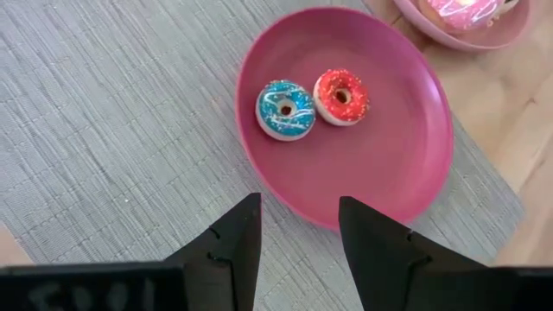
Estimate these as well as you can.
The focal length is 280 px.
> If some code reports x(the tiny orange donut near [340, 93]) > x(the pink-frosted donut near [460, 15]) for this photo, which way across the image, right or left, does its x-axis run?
left
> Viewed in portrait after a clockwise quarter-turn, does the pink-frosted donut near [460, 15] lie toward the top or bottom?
bottom
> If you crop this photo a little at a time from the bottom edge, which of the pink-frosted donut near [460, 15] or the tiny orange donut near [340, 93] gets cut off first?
the tiny orange donut
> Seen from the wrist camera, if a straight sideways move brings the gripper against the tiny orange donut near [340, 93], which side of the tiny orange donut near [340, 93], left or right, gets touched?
left
